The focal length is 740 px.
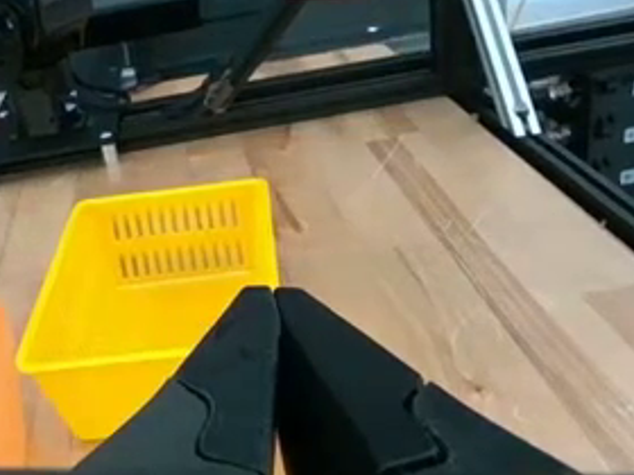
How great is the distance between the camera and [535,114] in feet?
1.921

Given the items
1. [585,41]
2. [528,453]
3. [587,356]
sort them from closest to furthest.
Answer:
[528,453] < [587,356] < [585,41]

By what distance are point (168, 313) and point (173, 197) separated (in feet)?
0.217

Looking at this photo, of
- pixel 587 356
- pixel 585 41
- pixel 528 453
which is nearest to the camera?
pixel 528 453

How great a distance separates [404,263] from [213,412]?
1.248ft

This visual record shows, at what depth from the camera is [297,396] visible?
0.090 meters

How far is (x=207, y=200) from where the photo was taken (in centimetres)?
41.9

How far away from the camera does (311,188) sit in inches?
21.19

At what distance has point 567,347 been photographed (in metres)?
0.374

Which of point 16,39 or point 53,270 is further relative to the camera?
point 16,39

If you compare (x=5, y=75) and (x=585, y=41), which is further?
(x=585, y=41)

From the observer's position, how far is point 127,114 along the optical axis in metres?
0.633

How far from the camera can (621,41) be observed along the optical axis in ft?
2.239

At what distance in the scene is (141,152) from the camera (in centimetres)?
61.7

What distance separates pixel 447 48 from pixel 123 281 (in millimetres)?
367

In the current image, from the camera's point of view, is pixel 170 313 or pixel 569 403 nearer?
pixel 569 403

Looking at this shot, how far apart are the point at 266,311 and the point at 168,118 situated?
55.2 cm

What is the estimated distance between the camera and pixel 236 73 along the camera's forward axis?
61.1cm

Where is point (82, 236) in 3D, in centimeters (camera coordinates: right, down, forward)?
(-13.2, 0.0, 39.9)

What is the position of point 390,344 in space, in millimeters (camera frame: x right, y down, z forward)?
(34, 53, 381)

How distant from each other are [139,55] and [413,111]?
0.444 m

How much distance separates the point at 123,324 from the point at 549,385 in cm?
21.8

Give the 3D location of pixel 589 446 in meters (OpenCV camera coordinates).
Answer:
(0.107, 0.084, 0.321)
